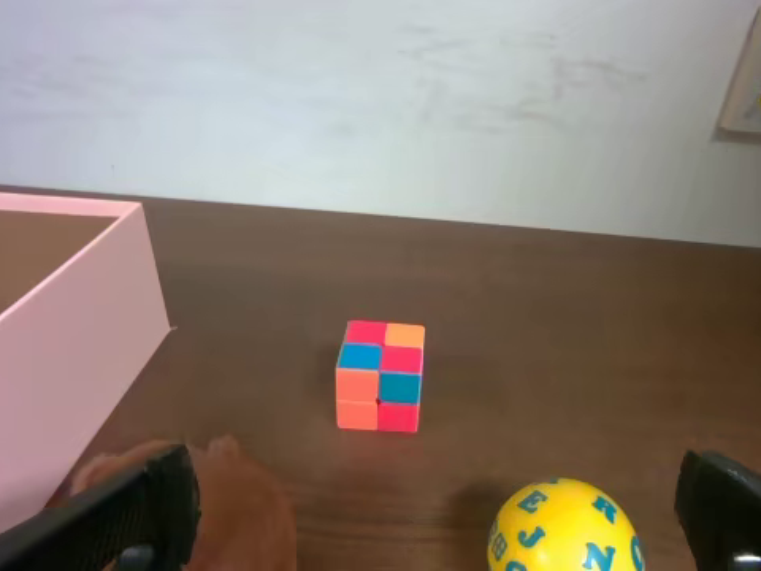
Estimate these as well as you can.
(1) After applying np.flipud to the image, which would appear higher, the yellow letter ball or the colour cube at column 379, row 367?
Solution: The yellow letter ball.
(2) Would a coin placed midway between the colour cube at column 379, row 367 and the yellow letter ball be on the left of the yellow letter ball in the photo?
Solution: Yes.
(3) If the photo were read like a map with north at the top, which of the yellow letter ball or the colour cube at column 379, row 367 would be further south?
Solution: The yellow letter ball.
(4) In a depth image where larger numbers mean farther from the camera, which would have the smaller value, the colour cube at column 379, row 367 or the yellow letter ball?
Solution: The yellow letter ball.
(5) Panning a tight window horizontally from the yellow letter ball toward the colour cube at column 379, row 367: is that a pan to the right or left?
Solution: Left.
(6) Does the yellow letter ball fail to be nearer the lens than the colour cube at column 379, row 367?
Solution: No.
